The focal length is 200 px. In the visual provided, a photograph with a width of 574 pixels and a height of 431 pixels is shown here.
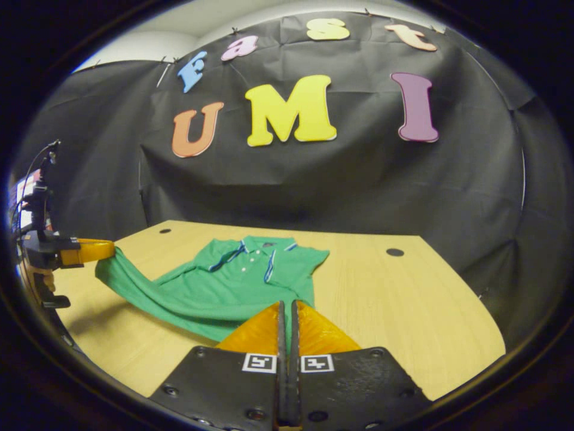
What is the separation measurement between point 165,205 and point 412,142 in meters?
1.197

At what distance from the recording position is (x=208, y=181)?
78.1 centimetres

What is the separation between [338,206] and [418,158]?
353mm

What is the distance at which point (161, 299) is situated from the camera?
8.81 inches

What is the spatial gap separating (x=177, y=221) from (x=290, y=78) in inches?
35.79

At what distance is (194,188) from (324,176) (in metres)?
0.600

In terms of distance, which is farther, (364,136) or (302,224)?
(302,224)

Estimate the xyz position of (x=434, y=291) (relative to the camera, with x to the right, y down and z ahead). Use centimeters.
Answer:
(30.8, 17.7, 27.8)

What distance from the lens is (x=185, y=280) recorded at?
0.371 meters

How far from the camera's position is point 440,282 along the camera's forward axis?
11.84 inches

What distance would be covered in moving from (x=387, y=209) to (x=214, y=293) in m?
0.599

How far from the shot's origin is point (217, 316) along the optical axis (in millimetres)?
216

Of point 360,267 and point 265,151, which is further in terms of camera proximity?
point 265,151

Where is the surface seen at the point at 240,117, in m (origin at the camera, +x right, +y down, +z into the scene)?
(-0.197, -0.464, 0.682)

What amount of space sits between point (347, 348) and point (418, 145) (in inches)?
26.23

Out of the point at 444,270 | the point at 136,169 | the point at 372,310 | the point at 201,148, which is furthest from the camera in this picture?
the point at 136,169

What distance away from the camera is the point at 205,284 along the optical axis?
1.190 ft

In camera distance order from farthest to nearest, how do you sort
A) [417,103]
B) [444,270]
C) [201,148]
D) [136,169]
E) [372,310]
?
[136,169] → [201,148] → [417,103] → [444,270] → [372,310]

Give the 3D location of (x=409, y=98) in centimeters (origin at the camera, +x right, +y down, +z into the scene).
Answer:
(40.8, -45.6, 42.3)

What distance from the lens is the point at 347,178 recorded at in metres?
0.618

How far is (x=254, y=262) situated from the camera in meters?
0.455

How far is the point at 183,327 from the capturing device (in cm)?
20.2
